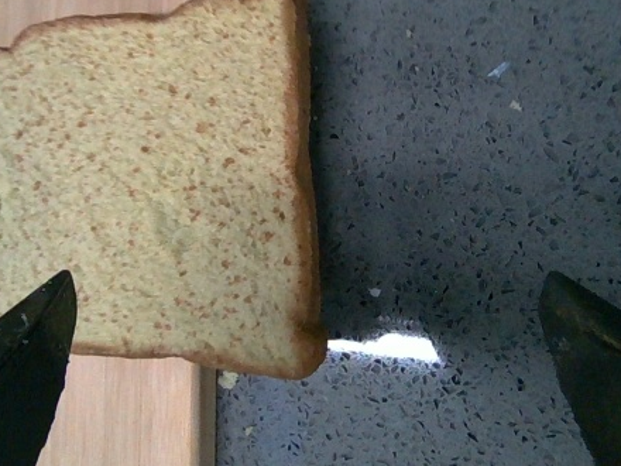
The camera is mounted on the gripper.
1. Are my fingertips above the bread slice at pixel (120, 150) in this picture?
No.
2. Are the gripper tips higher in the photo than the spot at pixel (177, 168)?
No.
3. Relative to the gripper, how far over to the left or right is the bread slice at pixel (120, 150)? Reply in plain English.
5.0 cm left or so.
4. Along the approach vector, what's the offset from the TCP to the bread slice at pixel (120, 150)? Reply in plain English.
Close to 8.0 cm.
